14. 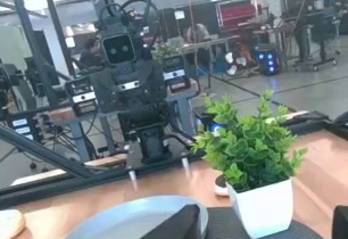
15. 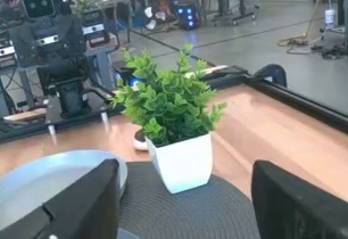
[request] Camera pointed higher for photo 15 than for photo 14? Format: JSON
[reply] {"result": "no"}
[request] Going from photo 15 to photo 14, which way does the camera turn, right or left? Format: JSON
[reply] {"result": "left"}
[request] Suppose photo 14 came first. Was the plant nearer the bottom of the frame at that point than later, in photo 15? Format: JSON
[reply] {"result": "yes"}
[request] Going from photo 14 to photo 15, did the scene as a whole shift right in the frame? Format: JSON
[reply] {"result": "no"}
